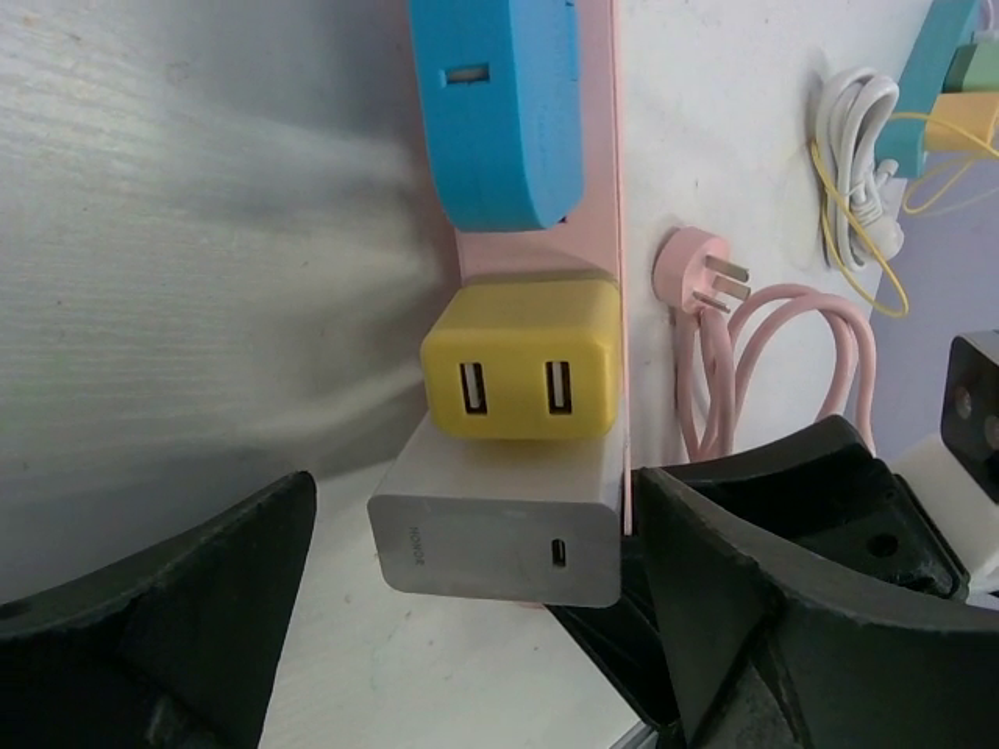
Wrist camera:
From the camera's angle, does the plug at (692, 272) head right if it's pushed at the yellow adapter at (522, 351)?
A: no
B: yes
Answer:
A
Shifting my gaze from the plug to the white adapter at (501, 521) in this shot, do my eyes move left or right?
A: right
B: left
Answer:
B
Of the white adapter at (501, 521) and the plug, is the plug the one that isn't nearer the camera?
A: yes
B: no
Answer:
A
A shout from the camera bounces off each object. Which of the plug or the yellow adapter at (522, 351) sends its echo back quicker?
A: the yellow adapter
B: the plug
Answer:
A
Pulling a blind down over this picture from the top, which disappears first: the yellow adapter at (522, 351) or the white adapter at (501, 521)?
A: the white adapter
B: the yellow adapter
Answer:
B
